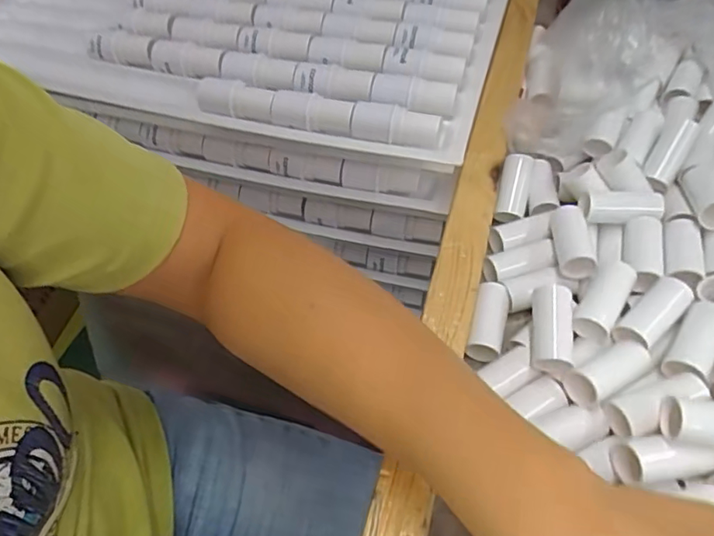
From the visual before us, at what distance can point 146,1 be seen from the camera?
0.43 metres

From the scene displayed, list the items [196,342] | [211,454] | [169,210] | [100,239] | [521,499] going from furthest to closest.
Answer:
[196,342]
[211,454]
[169,210]
[100,239]
[521,499]

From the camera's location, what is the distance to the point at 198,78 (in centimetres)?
39.3

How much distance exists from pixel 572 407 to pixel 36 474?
0.27m

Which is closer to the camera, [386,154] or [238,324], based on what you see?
[238,324]

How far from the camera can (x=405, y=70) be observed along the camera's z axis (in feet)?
1.22

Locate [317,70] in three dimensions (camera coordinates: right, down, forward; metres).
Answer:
(-0.029, -0.143, 0.383)

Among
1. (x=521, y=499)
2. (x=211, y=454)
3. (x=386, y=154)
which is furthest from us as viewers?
(x=211, y=454)

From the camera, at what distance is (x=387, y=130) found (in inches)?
13.86

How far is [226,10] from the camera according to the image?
0.42 metres

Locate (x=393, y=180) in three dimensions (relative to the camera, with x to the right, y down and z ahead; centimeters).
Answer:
(2.6, -6.4, 39.0)

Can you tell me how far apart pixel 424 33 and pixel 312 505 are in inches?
14.67

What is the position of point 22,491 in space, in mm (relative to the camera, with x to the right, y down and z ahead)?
(-143, 95, 218)

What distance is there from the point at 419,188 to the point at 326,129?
0.08 m

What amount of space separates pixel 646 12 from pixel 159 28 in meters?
0.36

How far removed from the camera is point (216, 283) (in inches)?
10.55

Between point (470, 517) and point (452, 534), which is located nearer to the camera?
point (470, 517)

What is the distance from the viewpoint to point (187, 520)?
37.9cm

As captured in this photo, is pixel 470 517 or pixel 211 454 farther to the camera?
pixel 211 454

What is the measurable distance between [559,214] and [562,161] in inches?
2.47

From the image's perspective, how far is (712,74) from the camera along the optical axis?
0.41 meters

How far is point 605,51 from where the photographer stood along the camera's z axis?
0.40m

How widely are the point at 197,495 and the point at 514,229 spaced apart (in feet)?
0.98
